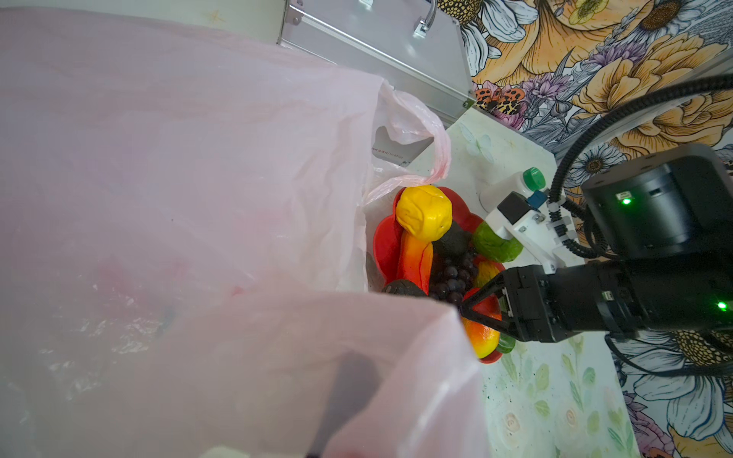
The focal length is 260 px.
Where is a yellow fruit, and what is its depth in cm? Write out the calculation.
Pixel: (423, 212)
Edge pixels: (402, 194), (448, 229)
Apparent size = √((448 - 402)² + (229 - 194)²) = 58 px
Physical size ≈ 8.0 cm
Depth = focal length × physical size / apparent size = 260 × 8.0 / 58 = 35.9 cm
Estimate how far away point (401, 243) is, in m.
0.39
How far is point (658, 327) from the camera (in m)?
0.20
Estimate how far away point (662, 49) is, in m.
0.55
